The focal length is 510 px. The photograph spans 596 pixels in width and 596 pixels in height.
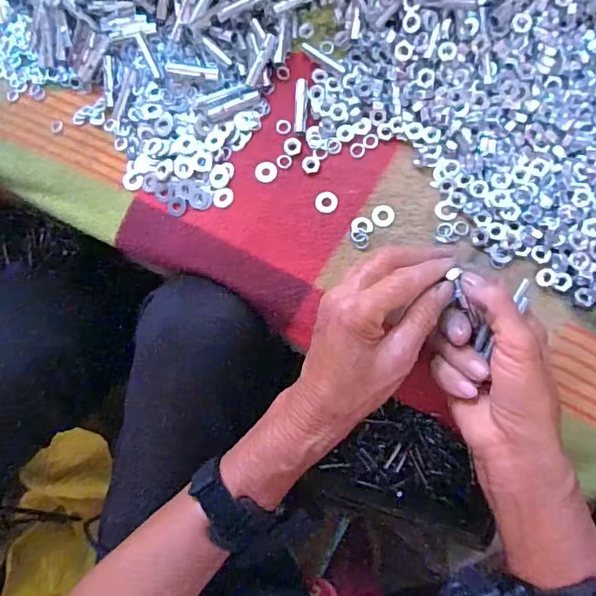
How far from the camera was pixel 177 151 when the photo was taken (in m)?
0.429

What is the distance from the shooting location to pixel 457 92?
38.6cm

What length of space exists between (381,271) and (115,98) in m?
0.294

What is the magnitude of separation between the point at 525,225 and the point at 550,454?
16.5 cm

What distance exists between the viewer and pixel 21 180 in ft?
1.543

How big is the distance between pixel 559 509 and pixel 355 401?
127 millimetres

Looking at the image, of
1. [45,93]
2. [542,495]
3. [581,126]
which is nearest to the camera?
[542,495]

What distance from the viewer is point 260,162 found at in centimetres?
41.9

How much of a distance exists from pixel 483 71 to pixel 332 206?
0.487 ft

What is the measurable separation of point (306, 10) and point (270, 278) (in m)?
0.227

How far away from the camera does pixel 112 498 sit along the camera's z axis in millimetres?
430

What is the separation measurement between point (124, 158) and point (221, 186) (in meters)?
0.094

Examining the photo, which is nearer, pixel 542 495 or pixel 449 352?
pixel 542 495

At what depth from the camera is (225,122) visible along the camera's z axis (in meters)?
0.428

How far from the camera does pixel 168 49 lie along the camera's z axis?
435mm

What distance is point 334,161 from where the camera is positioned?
414mm

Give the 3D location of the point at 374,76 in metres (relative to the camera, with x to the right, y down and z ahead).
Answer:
(0.060, -0.174, 0.402)

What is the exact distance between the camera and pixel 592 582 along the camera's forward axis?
281 mm

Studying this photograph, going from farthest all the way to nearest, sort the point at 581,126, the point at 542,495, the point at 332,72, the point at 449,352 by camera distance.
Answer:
the point at 332,72 → the point at 581,126 → the point at 449,352 → the point at 542,495

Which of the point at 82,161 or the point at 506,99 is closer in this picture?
the point at 506,99

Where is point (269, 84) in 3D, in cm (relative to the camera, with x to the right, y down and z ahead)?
(-2.4, -17.8, 42.8)

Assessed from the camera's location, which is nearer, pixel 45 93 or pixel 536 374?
pixel 536 374

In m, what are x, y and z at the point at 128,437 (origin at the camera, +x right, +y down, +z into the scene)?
(-0.142, 0.117, 0.427)
